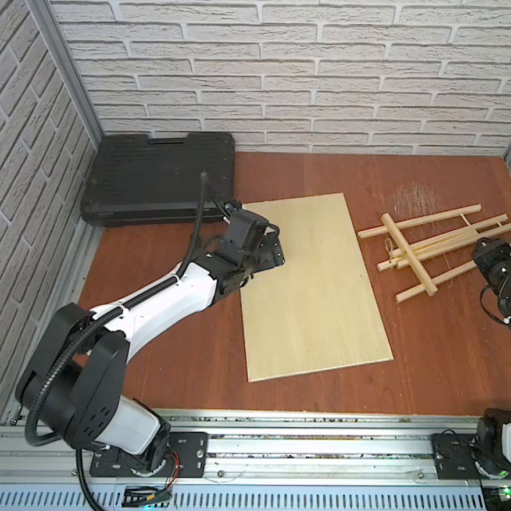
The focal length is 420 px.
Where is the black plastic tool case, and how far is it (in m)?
(136, 181), 1.073 m
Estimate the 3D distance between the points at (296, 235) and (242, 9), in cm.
54.2
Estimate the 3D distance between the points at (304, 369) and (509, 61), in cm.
87.1
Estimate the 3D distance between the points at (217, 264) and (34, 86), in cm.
62.1
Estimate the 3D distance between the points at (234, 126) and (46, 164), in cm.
47.7
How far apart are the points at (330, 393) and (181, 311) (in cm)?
42.0
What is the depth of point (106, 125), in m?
1.18
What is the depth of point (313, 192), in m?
1.14
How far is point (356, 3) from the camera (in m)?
0.92
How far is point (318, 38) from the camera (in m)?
0.99
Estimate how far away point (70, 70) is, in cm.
101.3
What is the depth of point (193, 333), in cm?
90.5
